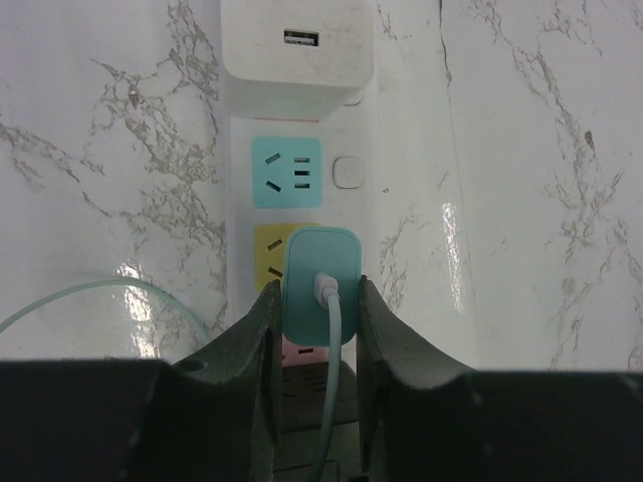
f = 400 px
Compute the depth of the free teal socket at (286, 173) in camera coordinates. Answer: 192 mm
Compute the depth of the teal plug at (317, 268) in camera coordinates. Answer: 138 mm
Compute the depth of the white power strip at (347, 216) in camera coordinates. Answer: 202 mm
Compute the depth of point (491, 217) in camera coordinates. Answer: 262 mm
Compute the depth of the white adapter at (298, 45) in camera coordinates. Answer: 134 mm
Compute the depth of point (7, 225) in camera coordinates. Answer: 186 mm
